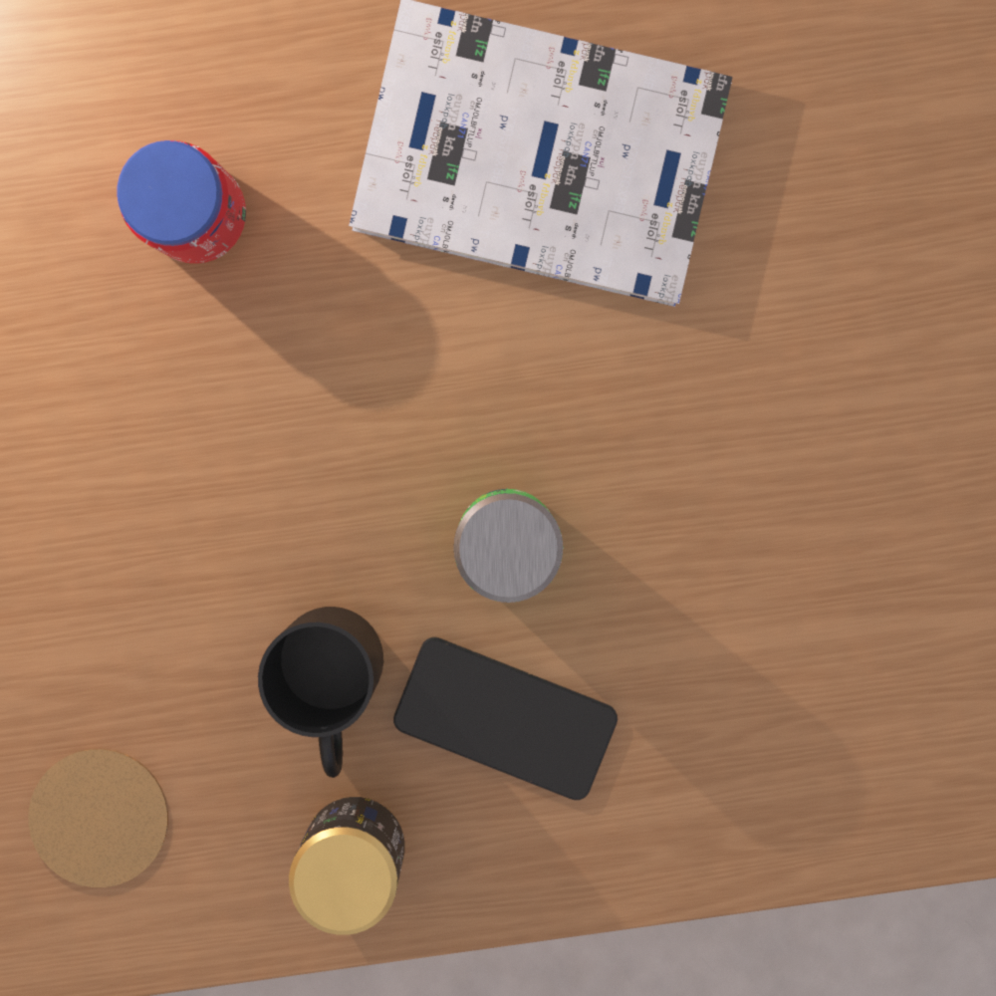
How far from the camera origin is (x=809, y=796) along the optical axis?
1.292 meters

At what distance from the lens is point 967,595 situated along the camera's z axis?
1.287 m

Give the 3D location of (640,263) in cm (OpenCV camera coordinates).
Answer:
(10.3, -16.8, 124.9)

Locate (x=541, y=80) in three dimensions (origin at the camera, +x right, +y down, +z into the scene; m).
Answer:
(0.031, -0.299, 1.245)

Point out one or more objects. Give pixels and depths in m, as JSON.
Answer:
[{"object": "jar", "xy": [181, 201], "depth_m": 1.167}, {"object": "phone", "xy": [505, 718], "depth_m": 1.281}]

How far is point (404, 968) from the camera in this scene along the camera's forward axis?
1.917m

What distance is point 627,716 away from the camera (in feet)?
4.231

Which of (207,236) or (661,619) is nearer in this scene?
(207,236)

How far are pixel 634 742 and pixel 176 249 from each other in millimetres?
486

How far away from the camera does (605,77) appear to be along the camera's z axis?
1.245m

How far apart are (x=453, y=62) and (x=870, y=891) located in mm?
680

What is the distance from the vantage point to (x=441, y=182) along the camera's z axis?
124.7cm

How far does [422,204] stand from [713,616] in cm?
36.8

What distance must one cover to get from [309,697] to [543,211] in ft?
1.292

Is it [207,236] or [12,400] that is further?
[12,400]

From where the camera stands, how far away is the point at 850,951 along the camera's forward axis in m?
1.917

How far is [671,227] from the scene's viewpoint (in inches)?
49.15
